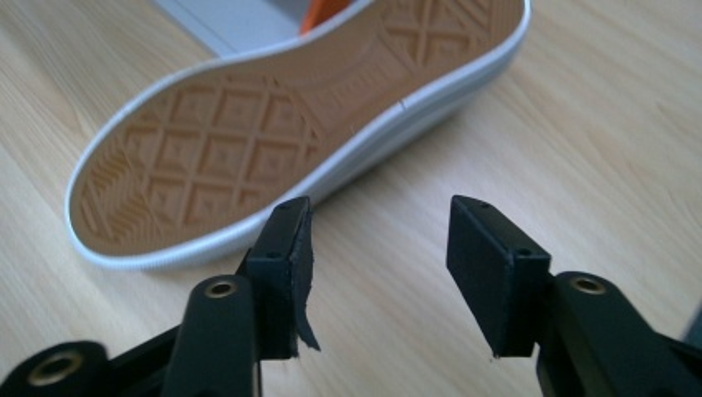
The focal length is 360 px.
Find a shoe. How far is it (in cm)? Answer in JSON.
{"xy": [257, 128], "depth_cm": 16.8}
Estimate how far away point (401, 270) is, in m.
0.204
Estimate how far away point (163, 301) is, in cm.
19.4
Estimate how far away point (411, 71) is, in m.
0.170
